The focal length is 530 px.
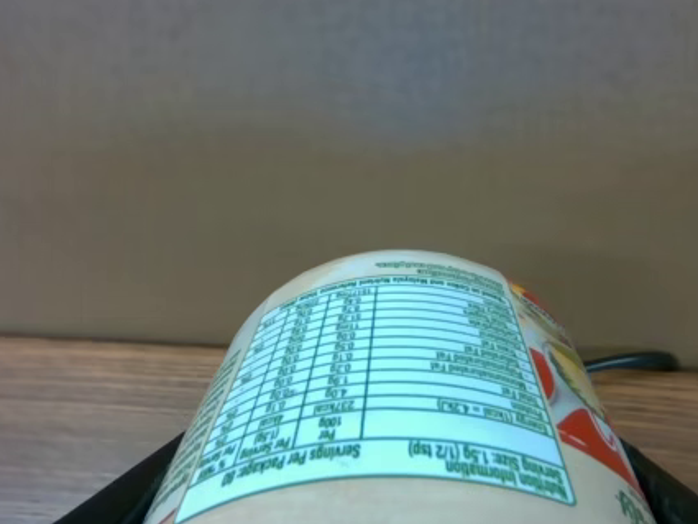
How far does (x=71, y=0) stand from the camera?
0.14 m

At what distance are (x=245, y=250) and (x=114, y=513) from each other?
0.15 meters

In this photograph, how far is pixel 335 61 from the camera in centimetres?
13.8

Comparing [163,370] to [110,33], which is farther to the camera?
[163,370]

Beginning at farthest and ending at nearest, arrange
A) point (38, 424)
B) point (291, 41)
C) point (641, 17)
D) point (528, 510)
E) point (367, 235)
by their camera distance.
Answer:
1. point (38, 424)
2. point (367, 235)
3. point (291, 41)
4. point (641, 17)
5. point (528, 510)

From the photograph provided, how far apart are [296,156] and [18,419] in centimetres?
19.5

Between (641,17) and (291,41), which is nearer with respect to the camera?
(641,17)

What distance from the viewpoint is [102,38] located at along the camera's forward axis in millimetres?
146

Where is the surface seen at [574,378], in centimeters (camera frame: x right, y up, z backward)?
(3.4, -1.8, -7.7)

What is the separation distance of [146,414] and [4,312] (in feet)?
0.31

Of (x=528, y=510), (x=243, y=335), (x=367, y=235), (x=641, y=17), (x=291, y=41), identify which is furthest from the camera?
(x=367, y=235)

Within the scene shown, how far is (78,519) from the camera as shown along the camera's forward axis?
0.215 ft

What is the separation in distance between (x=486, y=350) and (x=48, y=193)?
0.18 metres

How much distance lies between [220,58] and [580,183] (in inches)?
4.26

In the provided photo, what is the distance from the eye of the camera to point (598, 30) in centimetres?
11.8

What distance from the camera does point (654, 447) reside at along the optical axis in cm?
20.7

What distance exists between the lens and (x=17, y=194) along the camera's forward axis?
0.20 meters

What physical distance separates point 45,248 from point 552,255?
0.20 metres

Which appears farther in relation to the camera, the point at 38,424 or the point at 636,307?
the point at 38,424

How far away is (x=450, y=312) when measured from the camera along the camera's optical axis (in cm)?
7.8

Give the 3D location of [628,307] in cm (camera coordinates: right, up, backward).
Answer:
(10.9, -1.8, -19.7)

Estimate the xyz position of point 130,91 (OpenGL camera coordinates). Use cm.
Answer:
(-6.1, 4.8, -15.8)

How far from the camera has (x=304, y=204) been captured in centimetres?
18.3
